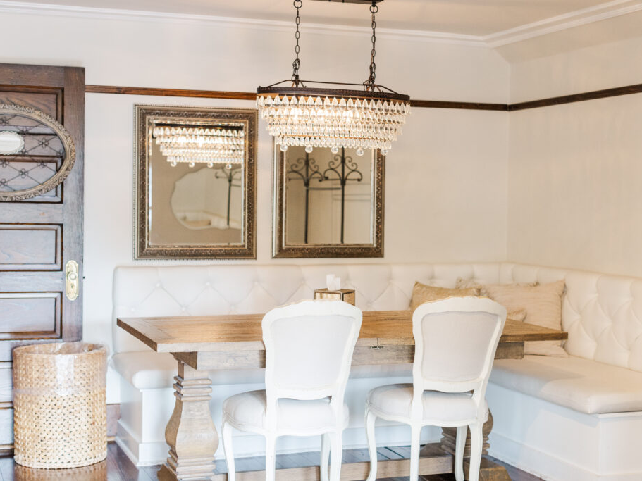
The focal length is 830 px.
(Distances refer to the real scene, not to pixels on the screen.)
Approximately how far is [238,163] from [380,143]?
1497 millimetres

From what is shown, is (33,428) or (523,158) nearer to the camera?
(33,428)

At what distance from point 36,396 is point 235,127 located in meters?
1.99

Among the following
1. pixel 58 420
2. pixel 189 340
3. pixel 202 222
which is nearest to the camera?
pixel 189 340

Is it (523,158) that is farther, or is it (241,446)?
(523,158)

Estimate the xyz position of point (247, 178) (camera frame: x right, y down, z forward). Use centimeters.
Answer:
(-46, -39, 517)

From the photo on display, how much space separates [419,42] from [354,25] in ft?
1.74

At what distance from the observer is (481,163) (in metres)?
5.79

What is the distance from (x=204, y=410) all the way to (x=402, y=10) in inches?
103

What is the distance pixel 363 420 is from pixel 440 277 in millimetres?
1224

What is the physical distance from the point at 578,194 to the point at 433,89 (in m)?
1.19

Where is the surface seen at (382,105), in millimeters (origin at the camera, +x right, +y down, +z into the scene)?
(276, -610, 3745)

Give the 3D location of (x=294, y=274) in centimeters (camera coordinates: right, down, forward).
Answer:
(-17, 21, 512)

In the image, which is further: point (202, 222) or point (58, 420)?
point (202, 222)

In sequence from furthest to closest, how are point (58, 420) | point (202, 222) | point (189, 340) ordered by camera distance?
point (202, 222)
point (58, 420)
point (189, 340)

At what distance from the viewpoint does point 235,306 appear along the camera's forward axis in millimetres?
5020

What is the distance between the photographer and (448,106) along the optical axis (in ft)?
18.6

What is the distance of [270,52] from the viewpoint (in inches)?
205

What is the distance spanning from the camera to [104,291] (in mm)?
4898

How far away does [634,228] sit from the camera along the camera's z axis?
474cm

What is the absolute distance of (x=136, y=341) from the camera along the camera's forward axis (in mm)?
4796

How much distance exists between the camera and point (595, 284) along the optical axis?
4.73 metres

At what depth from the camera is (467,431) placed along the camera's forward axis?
4298mm
